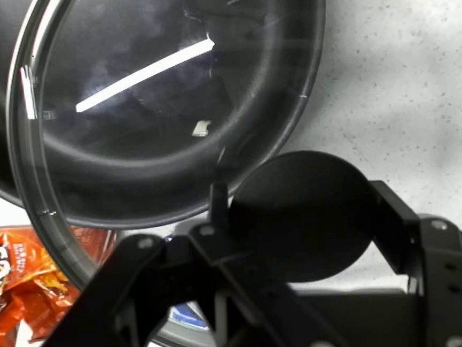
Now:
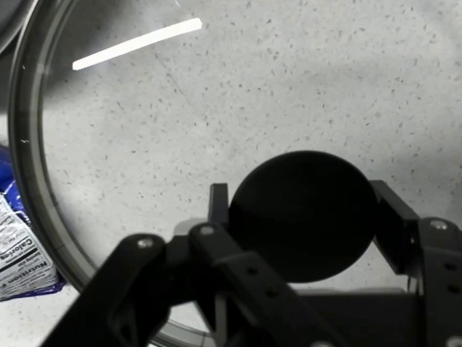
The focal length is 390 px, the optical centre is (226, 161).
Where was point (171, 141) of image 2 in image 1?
hidden
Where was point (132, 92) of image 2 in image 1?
hidden
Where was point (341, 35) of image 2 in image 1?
out of view
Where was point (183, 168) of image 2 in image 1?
hidden
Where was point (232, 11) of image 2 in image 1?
[410, 91]
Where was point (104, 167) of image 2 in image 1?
hidden
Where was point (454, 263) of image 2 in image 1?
on the gripper
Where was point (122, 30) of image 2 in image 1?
[315, 120]
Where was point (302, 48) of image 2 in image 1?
out of view
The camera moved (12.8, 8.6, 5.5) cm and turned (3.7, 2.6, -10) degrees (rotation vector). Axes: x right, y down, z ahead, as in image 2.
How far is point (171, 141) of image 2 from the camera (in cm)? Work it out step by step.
Match in image 1: hidden, so can't triangulate
Depth by eye ≈ 28.1 cm
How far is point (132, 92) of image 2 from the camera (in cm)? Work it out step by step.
Match in image 1: hidden, so can't triangulate
Depth by eye ≈ 27.1 cm
